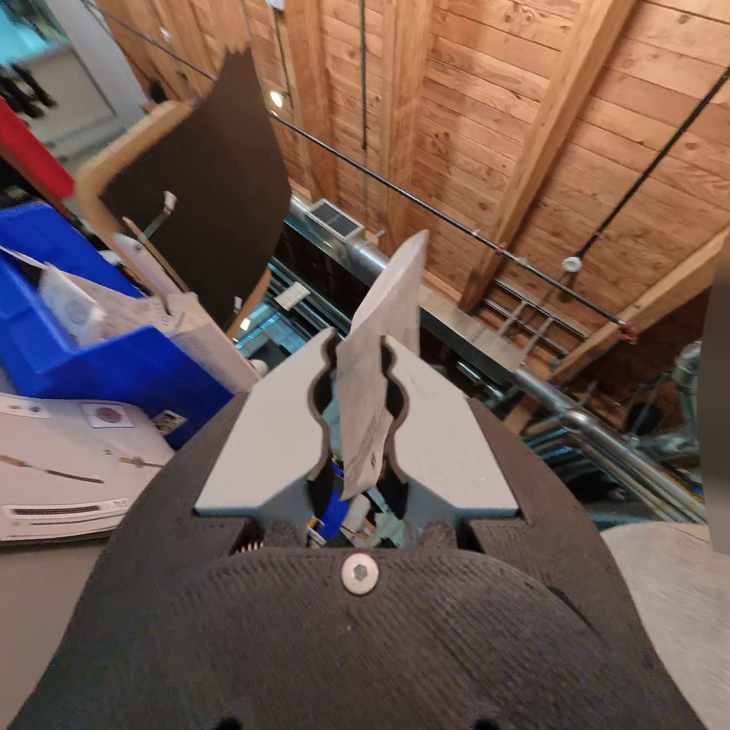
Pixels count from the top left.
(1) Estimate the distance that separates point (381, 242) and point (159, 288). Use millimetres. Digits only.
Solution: 3654
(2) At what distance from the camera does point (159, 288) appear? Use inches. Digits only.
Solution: 17.2
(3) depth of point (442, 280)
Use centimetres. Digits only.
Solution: 401.5
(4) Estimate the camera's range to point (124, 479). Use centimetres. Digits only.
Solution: 22.5
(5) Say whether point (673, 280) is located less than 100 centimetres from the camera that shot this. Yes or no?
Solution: no
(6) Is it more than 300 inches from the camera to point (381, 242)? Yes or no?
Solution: no
